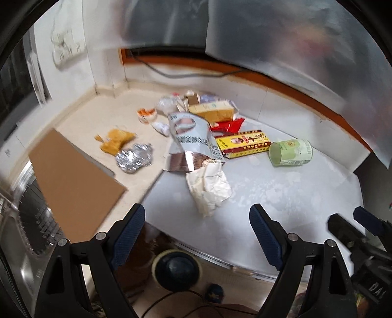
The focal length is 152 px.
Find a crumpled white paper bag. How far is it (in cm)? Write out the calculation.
Pixel: (208, 188)
Edge pixels: (191, 195), (227, 180)
Apparent size = sqrt((227 - 191)**2 + (195 - 180)**2) = 39 px
True size ~ 6.2 cm
Distance = focal length * true size / apparent size = 152 * 6.2 / 39 = 24.2 cm
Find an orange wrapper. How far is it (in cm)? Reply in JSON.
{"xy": [115, 142], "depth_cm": 29.8}
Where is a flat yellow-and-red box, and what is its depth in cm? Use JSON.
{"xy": [243, 144], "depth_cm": 30.8}
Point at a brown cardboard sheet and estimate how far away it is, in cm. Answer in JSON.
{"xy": [74, 179], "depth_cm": 25.3}
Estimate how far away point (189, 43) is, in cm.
28.6
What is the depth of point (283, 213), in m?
0.240
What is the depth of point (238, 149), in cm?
30.0
